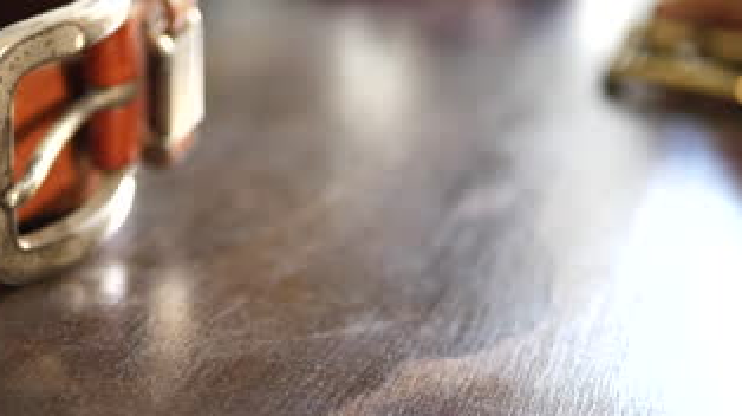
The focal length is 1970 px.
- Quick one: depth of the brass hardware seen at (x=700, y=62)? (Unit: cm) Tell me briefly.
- 55.4 cm, roughly.
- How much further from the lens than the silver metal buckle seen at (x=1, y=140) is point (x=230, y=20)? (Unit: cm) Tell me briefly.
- 17.0 cm behind.
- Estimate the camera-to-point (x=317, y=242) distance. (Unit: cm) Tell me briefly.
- Roughly 47.3 cm.
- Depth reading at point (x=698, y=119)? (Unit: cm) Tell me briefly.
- About 53.7 cm.
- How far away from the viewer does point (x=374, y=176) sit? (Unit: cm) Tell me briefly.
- Its depth is about 50.2 cm.
